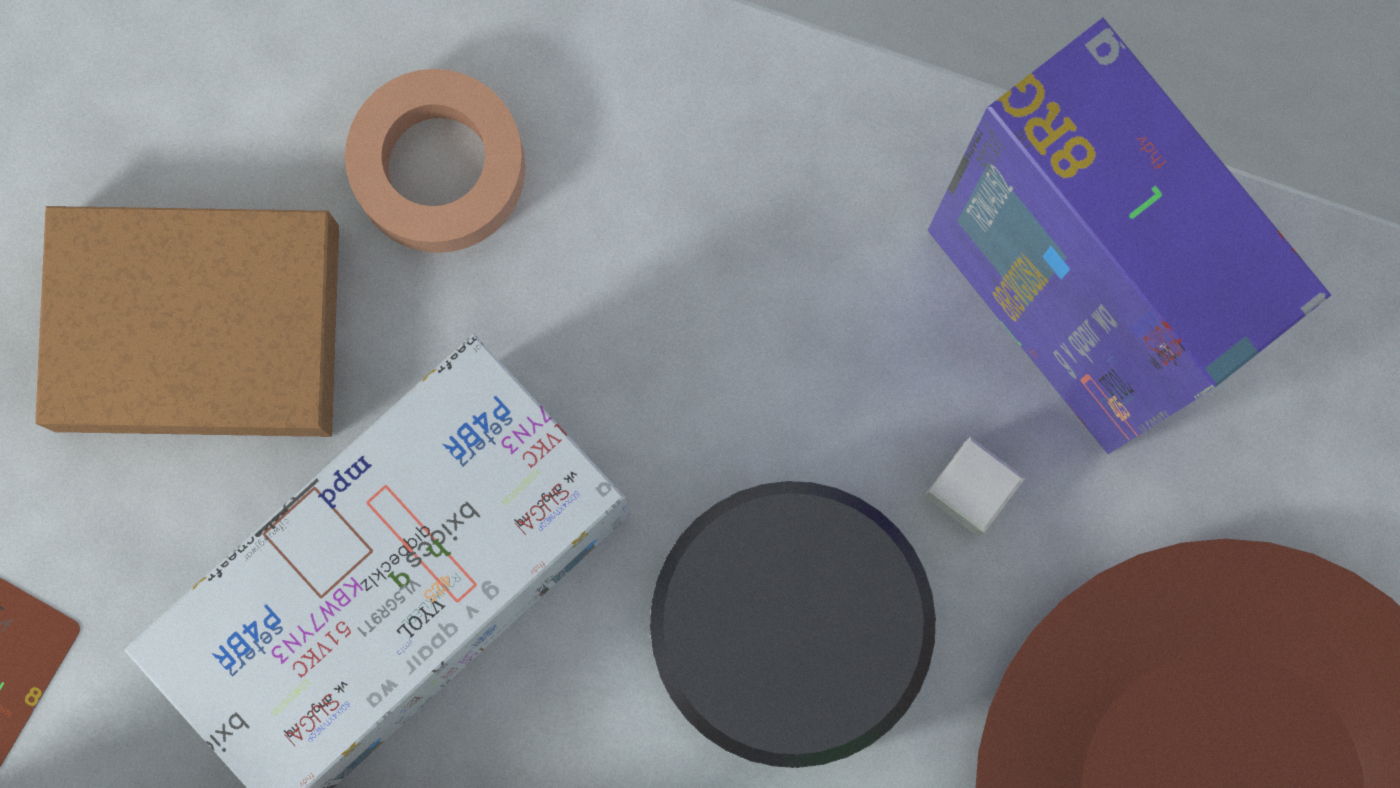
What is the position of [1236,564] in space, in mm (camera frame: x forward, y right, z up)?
(798, 163, -52)

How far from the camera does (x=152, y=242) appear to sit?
79.9 centimetres

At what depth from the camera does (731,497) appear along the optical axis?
2.575ft

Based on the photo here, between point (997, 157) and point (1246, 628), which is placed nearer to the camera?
point (997, 157)

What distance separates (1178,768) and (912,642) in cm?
9.7

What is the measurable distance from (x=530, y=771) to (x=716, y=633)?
0.257ft

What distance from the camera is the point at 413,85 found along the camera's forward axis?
0.81m

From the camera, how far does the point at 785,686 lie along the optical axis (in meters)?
0.78

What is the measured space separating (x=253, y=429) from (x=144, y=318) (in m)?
0.05

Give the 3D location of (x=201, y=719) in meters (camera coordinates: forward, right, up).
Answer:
(0.741, -0.140, -0.092)

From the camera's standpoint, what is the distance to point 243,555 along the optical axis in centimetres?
74.6

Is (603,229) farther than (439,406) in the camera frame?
Yes

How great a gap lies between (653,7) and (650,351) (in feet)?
0.36

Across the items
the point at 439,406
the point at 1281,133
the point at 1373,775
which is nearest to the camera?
the point at 439,406

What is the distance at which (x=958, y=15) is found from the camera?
59.68 inches

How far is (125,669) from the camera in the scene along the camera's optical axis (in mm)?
810

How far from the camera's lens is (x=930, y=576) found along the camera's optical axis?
81.4 centimetres
